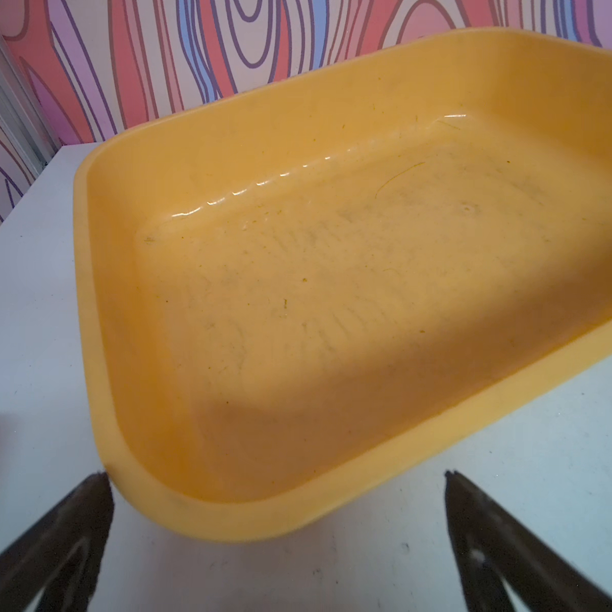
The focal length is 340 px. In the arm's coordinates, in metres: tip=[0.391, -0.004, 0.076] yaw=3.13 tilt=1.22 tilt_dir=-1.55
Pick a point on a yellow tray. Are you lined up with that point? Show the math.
Yellow tray: at (371, 245)
Going straight down, the gripper lands at: (271, 493)
Gap right in the image ~ 0.064 m
Gap up in the image ~ 0.155 m
Image right, in the arm's axes = (cos(yaw), sin(yaw)) = (cos(3.13), sin(3.13)) = (-1.000, 0.012)
Image up, in the arm's axes = (-sin(yaw), cos(yaw)) = (-0.012, -1.000)
Move = gap right * image right + gap up * image up = 0.064 * (-1.000, 0.012) + 0.155 * (-0.012, -1.000) = (-0.066, -0.154) m
New position = tip + move = (0.391, -0.004) + (-0.066, -0.154) = (0.325, -0.158) m
Length of the move = sqrt((-0.066)**2 + (-0.154)**2) = 0.168 m
Lined up (within 0.02 m)? 0.168 >= 0.02, so no
